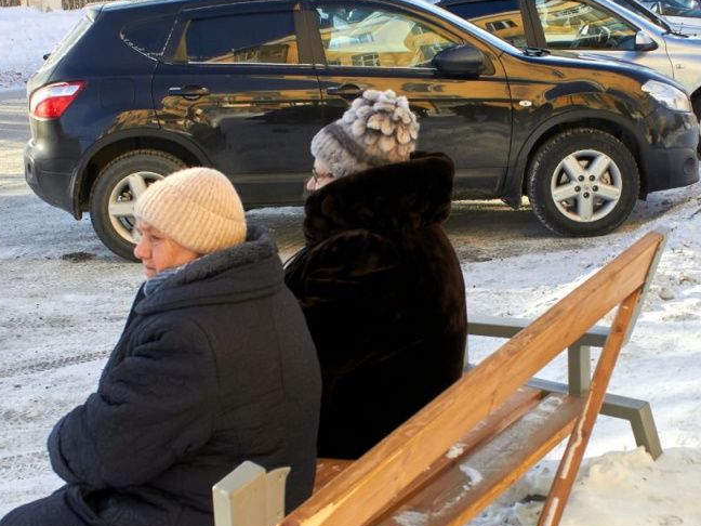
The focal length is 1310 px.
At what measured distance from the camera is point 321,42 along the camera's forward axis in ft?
29.0

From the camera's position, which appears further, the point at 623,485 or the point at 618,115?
the point at 618,115

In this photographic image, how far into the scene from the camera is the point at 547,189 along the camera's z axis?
8934 mm

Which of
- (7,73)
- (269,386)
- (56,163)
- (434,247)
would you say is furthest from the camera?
(7,73)

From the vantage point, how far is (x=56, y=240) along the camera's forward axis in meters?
9.57

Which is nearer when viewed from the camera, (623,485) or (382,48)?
(623,485)

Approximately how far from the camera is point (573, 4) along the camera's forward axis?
480 inches

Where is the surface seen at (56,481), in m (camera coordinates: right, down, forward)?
(-1.12, 0.84, 5.04)

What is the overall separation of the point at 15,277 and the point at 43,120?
104cm

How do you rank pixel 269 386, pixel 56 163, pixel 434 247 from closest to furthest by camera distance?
pixel 269 386 < pixel 434 247 < pixel 56 163

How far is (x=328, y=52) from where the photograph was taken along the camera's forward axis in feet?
29.0

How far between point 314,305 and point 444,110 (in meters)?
5.33

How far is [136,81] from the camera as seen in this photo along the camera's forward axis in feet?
28.3

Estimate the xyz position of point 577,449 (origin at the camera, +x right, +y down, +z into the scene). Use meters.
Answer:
(0.57, 0.47, 3.25)

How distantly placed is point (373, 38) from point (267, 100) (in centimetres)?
89

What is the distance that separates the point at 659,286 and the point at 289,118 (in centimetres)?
295

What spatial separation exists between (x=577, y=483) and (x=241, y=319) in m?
1.61

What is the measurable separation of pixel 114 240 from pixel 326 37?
6.41ft

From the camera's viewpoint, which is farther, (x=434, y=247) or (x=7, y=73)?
(x=7, y=73)

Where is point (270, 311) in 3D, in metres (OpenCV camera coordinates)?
(-0.18, 0.11, 2.96)

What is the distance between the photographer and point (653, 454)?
4233 mm

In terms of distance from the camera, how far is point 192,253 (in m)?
3.01

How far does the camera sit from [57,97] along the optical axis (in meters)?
8.60
